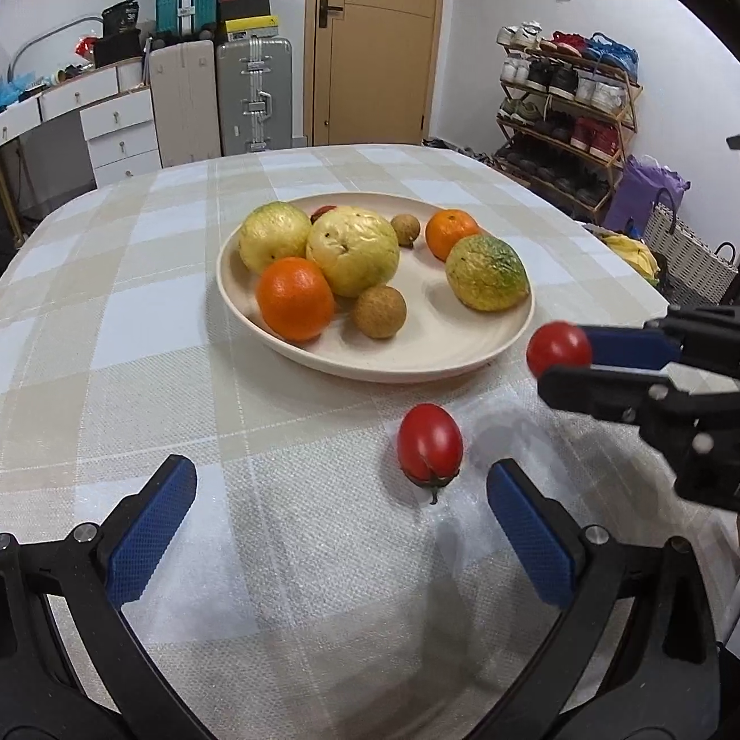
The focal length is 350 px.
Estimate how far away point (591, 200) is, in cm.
128.4
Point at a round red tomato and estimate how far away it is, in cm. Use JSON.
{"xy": [430, 440], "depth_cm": 13.4}
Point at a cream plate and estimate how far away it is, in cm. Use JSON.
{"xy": [442, 340], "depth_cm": 22.6}
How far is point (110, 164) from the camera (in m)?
1.46
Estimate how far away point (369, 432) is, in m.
0.18
